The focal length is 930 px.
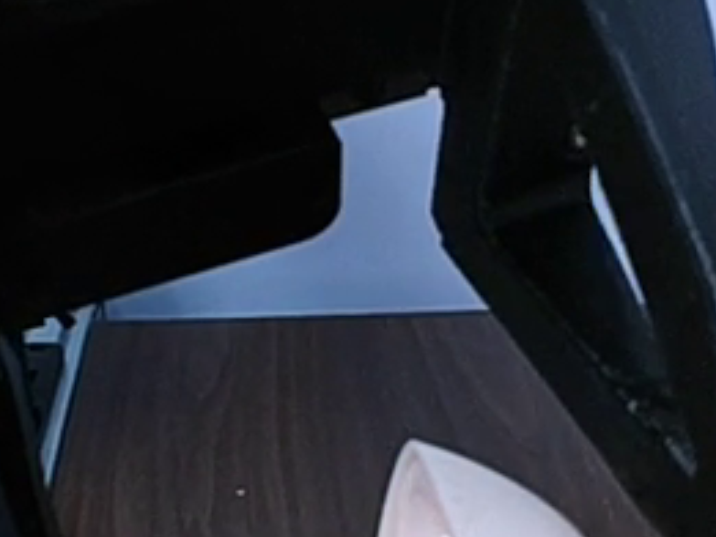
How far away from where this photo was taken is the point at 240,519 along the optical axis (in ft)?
1.501

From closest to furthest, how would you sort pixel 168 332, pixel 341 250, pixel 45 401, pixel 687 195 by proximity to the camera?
pixel 687 195, pixel 45 401, pixel 168 332, pixel 341 250

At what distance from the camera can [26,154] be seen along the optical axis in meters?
0.106

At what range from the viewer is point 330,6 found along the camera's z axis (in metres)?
0.108

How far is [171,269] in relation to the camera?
0.411 ft

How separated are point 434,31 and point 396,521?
62 millimetres

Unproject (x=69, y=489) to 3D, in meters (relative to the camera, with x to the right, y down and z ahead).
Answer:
(-0.153, 0.119, 0.472)

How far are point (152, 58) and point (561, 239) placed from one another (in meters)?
0.054

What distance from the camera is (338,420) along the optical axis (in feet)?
1.792

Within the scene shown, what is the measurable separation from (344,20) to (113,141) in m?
0.032

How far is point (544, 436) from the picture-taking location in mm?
540

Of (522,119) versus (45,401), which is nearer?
(522,119)

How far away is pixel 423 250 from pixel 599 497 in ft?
0.898

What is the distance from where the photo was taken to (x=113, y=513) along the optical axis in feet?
1.488

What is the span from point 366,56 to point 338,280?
59.2 cm

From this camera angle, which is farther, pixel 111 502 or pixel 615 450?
pixel 111 502

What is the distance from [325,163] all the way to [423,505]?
5.3 cm

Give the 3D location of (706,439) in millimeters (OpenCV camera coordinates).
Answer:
(31, 15, 78)

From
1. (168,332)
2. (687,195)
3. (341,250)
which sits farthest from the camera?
(341,250)

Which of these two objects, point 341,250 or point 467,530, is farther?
point 341,250

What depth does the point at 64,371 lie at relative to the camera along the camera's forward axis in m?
0.584

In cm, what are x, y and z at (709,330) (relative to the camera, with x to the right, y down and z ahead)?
(3.0, 0.5, 7.5)

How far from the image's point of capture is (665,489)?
0.288 feet
